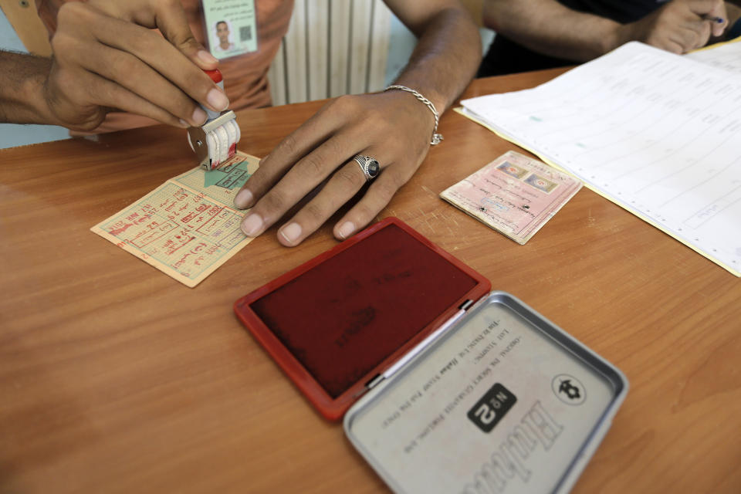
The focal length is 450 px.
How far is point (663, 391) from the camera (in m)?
0.222
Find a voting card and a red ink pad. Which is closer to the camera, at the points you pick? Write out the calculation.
Voting card: pixel (186, 222), depth ≈ 28.7 cm
Red ink pad: pixel (356, 310), depth ≈ 23.6 cm
Depths: 23.6 < 28.7
Answer: red ink pad
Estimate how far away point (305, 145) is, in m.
0.302
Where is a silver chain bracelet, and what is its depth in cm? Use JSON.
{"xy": [429, 106], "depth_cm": 37.9}
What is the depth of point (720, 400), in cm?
22.0
